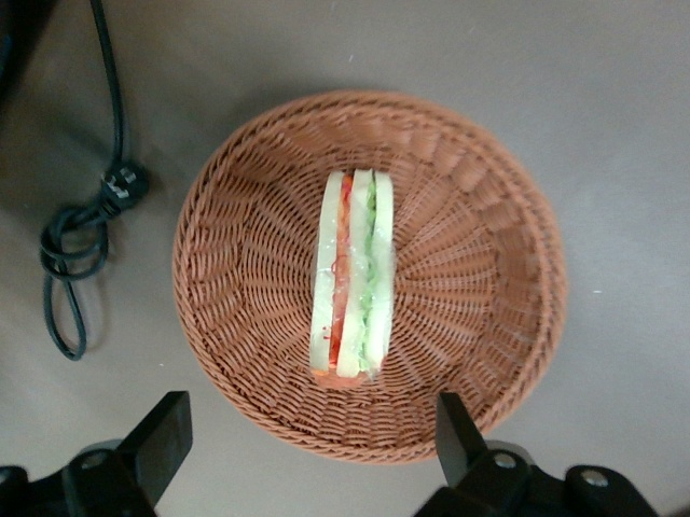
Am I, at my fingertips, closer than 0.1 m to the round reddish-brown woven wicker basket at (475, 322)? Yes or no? No.
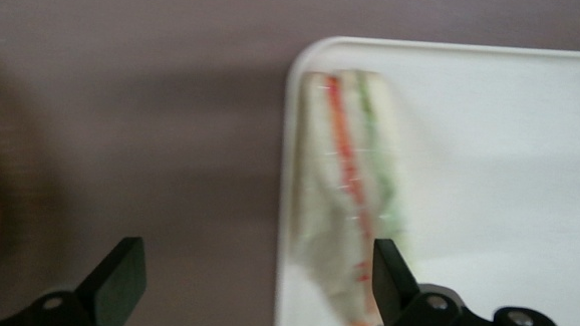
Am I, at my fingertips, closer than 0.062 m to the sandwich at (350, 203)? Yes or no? No.
